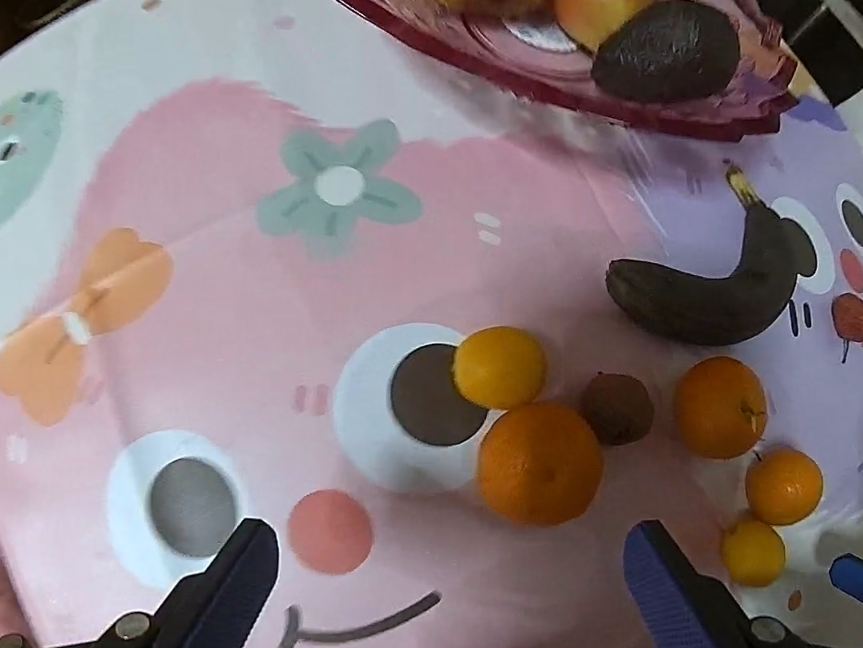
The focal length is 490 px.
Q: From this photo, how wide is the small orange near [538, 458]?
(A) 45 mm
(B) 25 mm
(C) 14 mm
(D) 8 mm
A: (A)
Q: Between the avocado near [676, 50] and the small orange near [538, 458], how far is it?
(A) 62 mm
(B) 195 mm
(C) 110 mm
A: (B)
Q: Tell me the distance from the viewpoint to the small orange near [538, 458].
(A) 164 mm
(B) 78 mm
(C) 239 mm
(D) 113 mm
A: (A)
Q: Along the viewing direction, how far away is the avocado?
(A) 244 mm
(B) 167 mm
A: (B)
